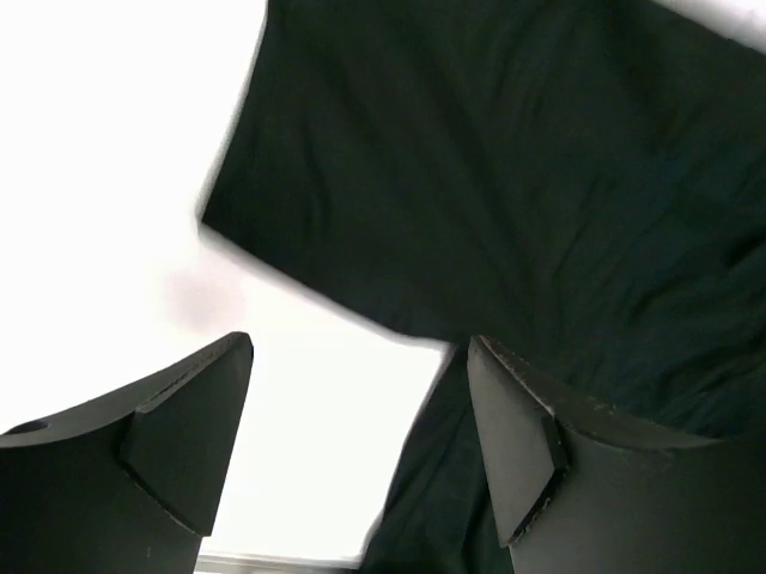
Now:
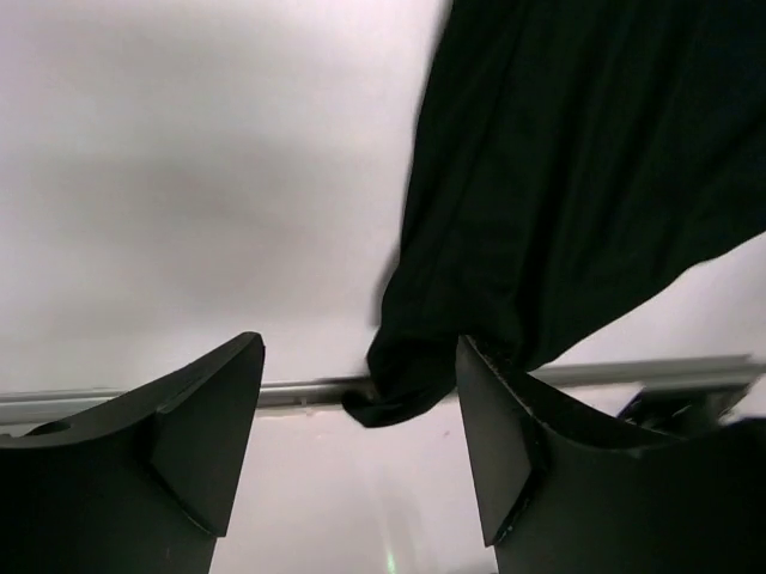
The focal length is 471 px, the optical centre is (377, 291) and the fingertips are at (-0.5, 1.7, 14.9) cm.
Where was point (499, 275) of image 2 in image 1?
[451, 529]
